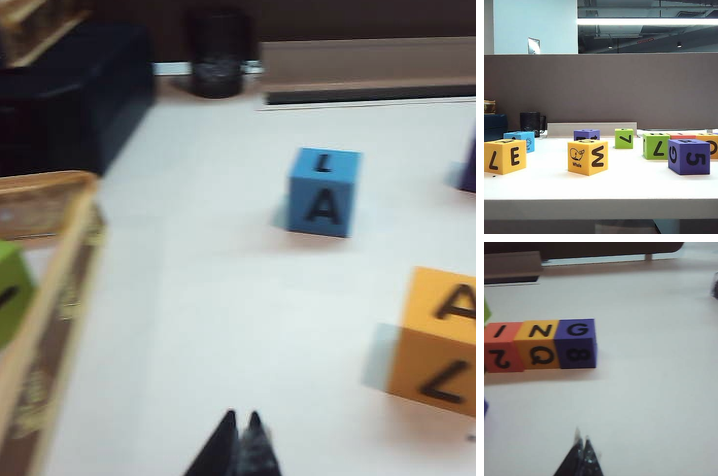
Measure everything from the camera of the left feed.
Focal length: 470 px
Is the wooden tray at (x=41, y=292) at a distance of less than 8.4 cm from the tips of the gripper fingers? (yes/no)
no
